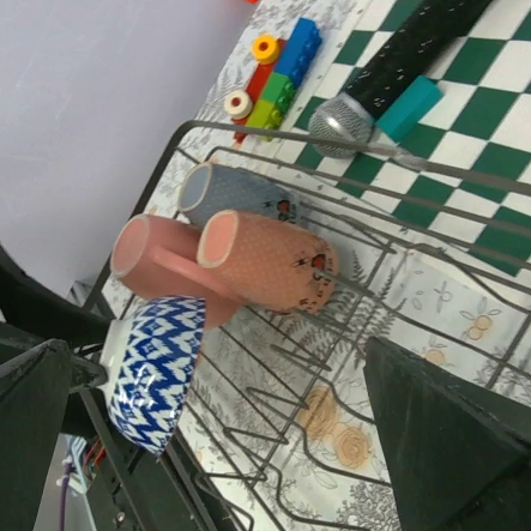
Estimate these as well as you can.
Moving the large pink mug at <152, 264> horizontally to reach the small salmon mug at <261, 253>: right or left? Right
Is the small blue-grey cup at <223, 187> within a 60 cm straight-line reach from the fingertips of the gripper? Answer yes or no. Yes
